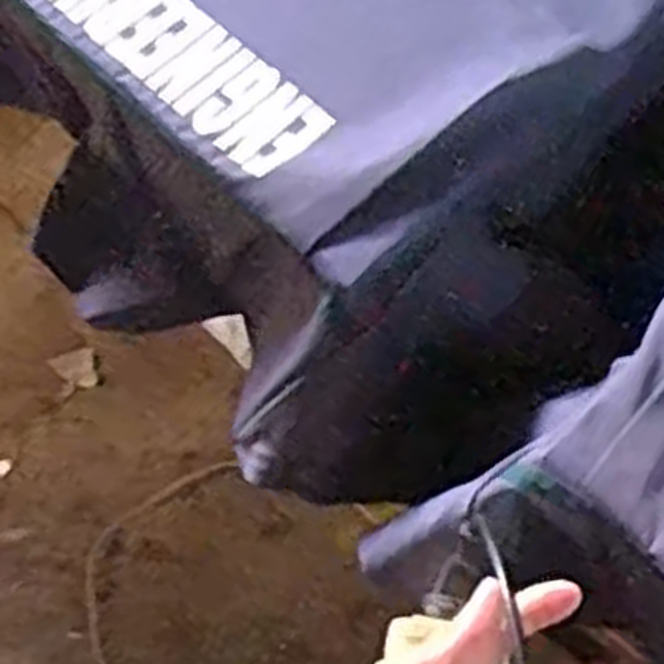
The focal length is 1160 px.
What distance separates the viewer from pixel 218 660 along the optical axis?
58.27 inches

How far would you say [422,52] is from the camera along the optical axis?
738 mm

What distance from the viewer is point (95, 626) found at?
1.521 metres

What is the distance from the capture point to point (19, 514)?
160.0cm

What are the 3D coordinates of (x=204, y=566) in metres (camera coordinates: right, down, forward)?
(-0.158, 0.294, 1.533)

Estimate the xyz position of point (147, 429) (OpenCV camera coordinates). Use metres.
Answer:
(-0.246, 0.128, 1.626)

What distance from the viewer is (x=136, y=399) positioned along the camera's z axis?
1657mm

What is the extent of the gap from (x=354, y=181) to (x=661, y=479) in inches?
9.54

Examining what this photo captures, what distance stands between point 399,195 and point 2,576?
3.525 feet

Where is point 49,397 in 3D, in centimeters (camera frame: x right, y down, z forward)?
(-38.8, 8.7, 167.3)

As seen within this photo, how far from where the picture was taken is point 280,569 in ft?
4.939

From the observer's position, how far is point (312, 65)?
2.398 feet

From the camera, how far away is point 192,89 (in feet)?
2.375

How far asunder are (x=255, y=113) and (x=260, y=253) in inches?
6.01

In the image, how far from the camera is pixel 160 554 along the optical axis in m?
1.556

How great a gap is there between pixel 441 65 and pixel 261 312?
235mm
